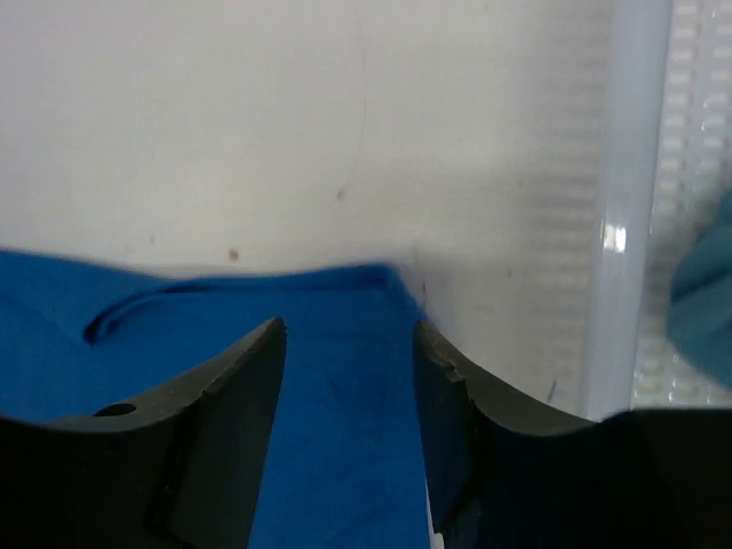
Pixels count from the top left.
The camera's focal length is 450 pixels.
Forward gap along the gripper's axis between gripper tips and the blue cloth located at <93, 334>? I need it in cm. around 7.4 cm
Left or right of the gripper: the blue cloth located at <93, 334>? left
